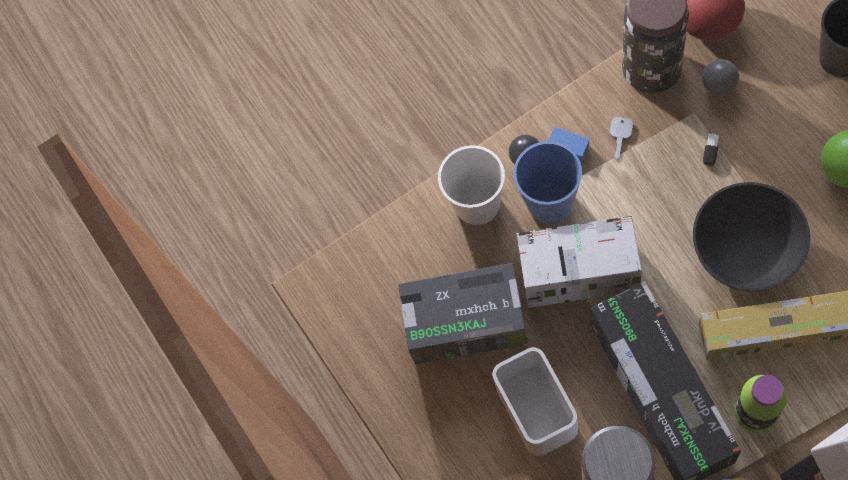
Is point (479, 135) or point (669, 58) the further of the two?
point (479, 135)

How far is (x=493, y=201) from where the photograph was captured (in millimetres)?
1524

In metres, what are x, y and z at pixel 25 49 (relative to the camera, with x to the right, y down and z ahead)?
(-0.715, -0.342, 2.458)

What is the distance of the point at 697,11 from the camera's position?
5.205ft

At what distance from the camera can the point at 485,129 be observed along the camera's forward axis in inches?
90.56

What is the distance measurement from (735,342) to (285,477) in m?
0.586

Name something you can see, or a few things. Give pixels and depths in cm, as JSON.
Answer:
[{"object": "ball", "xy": [720, 77], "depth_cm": 158.0}, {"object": "bottle", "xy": [760, 403], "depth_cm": 139.0}]

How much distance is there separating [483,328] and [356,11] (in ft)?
3.474

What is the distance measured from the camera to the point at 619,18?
2.341m

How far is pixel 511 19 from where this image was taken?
7.759 ft

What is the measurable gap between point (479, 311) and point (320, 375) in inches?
29.18

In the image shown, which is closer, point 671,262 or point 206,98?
point 671,262

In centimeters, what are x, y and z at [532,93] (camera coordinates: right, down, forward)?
(18.3, -24.7, 231.3)

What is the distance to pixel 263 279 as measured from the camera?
2.255 meters

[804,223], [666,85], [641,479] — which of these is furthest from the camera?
[666,85]

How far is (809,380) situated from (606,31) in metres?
0.994

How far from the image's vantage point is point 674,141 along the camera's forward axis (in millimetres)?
1600

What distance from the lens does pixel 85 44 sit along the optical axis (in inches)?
96.35
